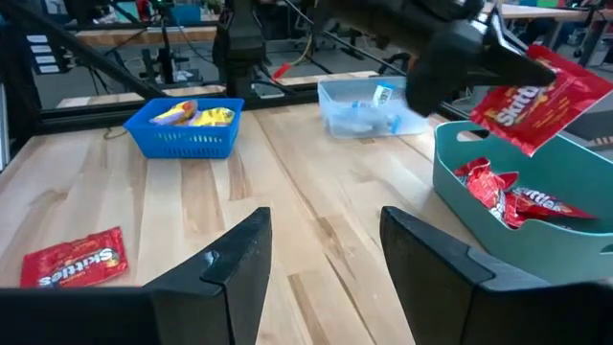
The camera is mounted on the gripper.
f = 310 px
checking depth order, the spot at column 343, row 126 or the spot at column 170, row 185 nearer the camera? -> the spot at column 170, row 185
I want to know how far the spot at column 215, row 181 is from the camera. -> 41.5 centimeters
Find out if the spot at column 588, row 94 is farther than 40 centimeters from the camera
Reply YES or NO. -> NO
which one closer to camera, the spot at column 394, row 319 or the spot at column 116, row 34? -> the spot at column 394, row 319
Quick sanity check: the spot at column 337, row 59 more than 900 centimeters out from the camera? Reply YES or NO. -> NO
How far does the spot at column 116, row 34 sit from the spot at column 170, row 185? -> 122.3 centimeters
